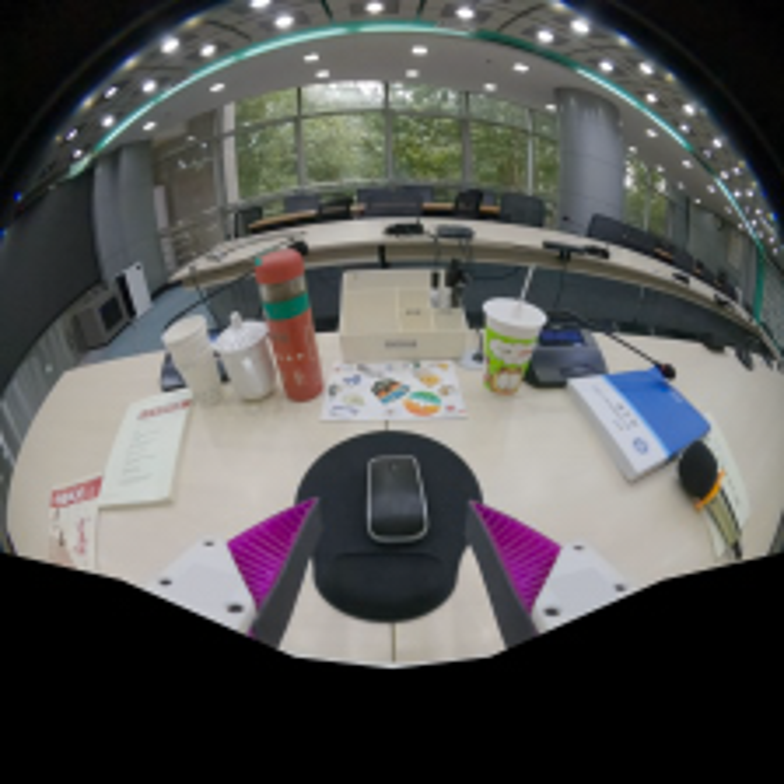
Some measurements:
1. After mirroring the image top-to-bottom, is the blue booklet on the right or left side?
right
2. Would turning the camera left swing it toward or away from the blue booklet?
away from
